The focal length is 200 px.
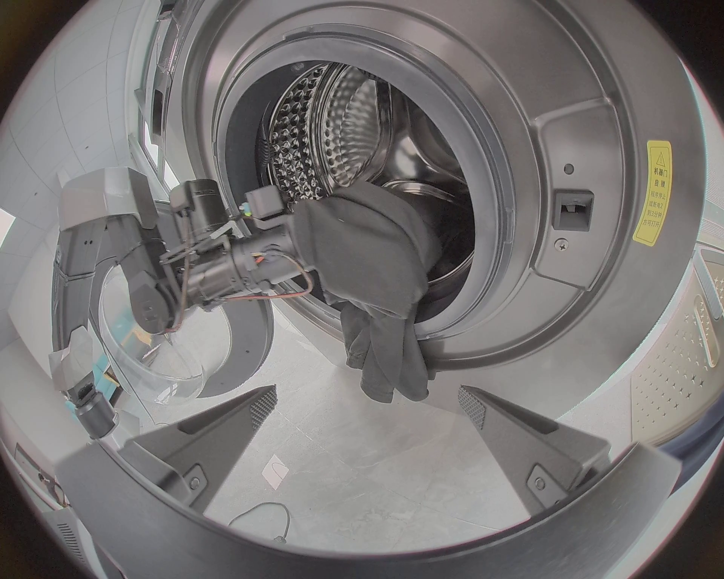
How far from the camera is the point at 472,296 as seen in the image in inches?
5.44

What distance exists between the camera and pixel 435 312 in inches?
7.65

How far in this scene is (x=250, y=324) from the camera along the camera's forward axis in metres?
0.335

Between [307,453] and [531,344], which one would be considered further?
[307,453]

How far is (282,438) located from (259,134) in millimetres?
727

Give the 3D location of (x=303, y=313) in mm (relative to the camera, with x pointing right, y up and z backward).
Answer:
(-116, -48, -371)

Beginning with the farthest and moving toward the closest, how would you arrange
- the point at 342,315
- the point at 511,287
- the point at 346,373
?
the point at 346,373 > the point at 342,315 > the point at 511,287

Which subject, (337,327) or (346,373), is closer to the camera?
(337,327)

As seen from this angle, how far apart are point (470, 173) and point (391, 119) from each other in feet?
1.045

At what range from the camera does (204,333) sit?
0.283m

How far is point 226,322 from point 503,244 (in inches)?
16.16

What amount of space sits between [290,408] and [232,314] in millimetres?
428

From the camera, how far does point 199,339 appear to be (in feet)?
0.912

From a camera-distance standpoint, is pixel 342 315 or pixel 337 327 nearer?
pixel 342 315

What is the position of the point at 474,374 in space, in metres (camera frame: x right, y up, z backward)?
(0.139, -0.108, -0.212)

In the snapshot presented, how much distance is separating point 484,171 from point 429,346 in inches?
7.76

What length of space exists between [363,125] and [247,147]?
0.263 metres

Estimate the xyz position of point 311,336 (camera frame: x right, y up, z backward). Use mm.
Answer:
(-127, -120, -472)

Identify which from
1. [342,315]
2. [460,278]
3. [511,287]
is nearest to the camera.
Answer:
[511,287]

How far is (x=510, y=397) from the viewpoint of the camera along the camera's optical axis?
0.700ft

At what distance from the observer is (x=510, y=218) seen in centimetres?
8.7

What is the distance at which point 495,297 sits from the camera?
0.127m

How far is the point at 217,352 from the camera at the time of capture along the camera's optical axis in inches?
12.49
